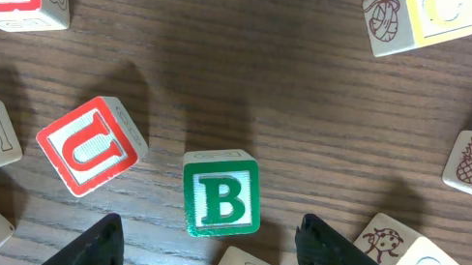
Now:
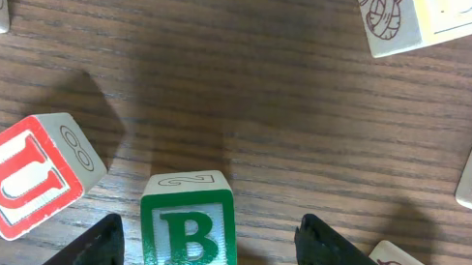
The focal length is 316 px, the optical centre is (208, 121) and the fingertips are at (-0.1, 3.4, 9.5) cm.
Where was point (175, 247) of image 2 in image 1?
[211, 206]
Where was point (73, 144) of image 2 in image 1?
[126, 122]
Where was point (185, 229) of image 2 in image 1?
[219, 192]
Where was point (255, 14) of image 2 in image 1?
[276, 17]
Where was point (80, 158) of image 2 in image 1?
[132, 133]
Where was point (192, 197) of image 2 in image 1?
[225, 166]
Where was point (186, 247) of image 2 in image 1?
[219, 206]
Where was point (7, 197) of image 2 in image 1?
[77, 162]
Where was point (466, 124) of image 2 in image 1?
[453, 115]
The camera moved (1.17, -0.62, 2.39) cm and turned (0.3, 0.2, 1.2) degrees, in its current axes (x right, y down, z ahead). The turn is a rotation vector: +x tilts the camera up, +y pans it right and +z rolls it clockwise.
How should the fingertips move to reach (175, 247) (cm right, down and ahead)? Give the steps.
Match in image 1: (211, 206)
Lens distortion: small
With the camera's turn undone = (211, 206) rotated by (-0.3, -0.2, -1.2) degrees = (212, 208)
Disparity in y = 208 − 247 = -39 px
Pixels from centre = 208 − 121 = 87 px
Depth = (focal length × move down − pixels from centre × move ahead) ÷ disparity = (316 × (-0.62) − 87 × 2.39) ÷ (-39) = (-195.92 − 207.93) ÷ (-39) = -403.85 ÷ (-39) = 10.4 cm
Right of the camera = (x − centre x) × depth ÷ focal length = (175 − 208) × 10.4 ÷ 316 = -1.1 cm
Down from the camera = (y − centre y) × depth ÷ focal length = (247 − 121) × 10.4 ÷ 316 = 4.1 cm
Offset = (right, down, depth) − fingertips = (-1.1, 4.1, 10.4) − (-0.1, 3.4, 9.5) = (-1.0, 0.7, 0.9) cm
Between the fingers? maybe
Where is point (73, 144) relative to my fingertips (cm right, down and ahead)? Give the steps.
Match in image 1: (126, 122)
Lens distortion: small
With the camera's turn undone = (126, 122) rotated by (-0.3, -0.2, -1.2) degrees = (125, 125)
Disparity in x = 125 − 73 = 52 px
Pixels from centre = 125 − 208 = -83 px
Depth = (focal length × move right − pixels from centre × move ahead) ÷ disparity = (316 × 1.17 − (-83) × 2.39) ÷ 52 = (369.72 − (-198.37)) ÷ 52 = 568.09 ÷ 52 = 10.9 cm
Right of the camera = (x − centre x) × depth ÷ focal length = (73 − 208) × 10.9 ÷ 316 = -4.7 cm
Down from the camera = (y − centre y) × depth ÷ focal length = (144 − 121) × 10.9 ÷ 316 = 0.8 cm
Offset = (right, down, depth) − fingertips = (-4.7, 0.8, 10.9) − (-0.1, 3.4, 9.5) = (-4.6, -2.6, 1.4) cm
Between the fingers? no
